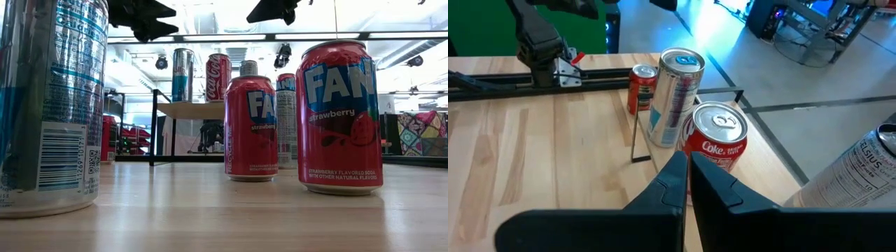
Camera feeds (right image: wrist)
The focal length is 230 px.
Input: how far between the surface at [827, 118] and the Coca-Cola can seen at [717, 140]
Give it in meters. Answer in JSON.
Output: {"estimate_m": 2.45}
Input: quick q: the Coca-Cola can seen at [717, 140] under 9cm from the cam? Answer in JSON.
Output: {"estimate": false}
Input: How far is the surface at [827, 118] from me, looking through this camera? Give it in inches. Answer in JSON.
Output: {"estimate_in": 85}
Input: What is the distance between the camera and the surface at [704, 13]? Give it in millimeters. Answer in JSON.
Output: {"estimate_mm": 3636}
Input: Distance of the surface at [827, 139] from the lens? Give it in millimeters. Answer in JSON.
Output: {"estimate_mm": 1949}
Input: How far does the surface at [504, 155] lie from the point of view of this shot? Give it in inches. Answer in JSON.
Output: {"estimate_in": 18}
